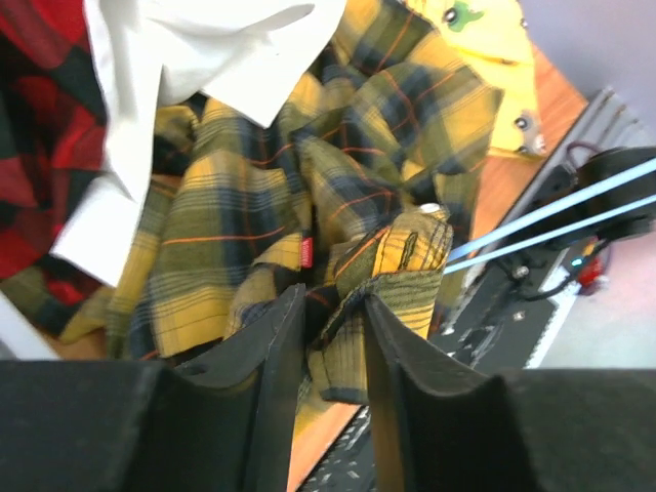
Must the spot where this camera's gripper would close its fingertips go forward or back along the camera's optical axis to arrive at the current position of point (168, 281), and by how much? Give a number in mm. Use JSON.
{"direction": "forward", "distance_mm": 119}

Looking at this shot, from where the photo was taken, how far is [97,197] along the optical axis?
0.927 ft

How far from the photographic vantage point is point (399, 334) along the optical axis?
9.9 cm

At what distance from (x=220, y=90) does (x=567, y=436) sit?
34.3cm

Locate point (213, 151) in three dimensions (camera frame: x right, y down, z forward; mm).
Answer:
(-91, -75, 302)

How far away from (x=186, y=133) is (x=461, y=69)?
0.29 metres

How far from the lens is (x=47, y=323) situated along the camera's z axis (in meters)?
0.30

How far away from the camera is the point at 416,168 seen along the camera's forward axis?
0.40 metres

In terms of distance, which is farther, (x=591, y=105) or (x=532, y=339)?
(x=591, y=105)

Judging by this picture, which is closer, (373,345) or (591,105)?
(373,345)

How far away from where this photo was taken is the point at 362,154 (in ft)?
1.05

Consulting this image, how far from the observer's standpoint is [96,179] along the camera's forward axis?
28.9 centimetres

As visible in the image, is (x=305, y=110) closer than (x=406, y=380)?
No

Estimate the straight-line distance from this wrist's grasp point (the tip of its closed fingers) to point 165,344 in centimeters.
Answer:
15.8

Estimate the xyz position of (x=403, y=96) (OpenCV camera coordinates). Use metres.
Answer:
(0.059, -0.132, 0.344)

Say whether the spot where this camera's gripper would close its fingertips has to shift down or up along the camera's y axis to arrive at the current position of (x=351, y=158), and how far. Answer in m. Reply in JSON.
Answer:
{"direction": "up", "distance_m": 0.087}

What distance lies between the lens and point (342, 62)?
1.469 feet

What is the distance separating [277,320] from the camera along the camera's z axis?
4.25 inches

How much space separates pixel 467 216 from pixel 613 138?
1.262 feet

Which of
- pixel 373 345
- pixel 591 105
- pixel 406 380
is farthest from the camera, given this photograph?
pixel 591 105

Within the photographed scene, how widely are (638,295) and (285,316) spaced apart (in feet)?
1.96

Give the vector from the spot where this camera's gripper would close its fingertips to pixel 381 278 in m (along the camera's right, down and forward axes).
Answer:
(0.017, -0.008, -0.009)

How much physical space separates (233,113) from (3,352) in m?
0.22

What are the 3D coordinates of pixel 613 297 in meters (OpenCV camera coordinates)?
(0.363, 0.063, 0.515)

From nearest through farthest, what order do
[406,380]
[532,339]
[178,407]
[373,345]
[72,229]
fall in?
[178,407] → [406,380] → [373,345] → [72,229] → [532,339]

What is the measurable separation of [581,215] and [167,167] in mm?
411

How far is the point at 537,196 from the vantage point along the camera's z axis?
514mm
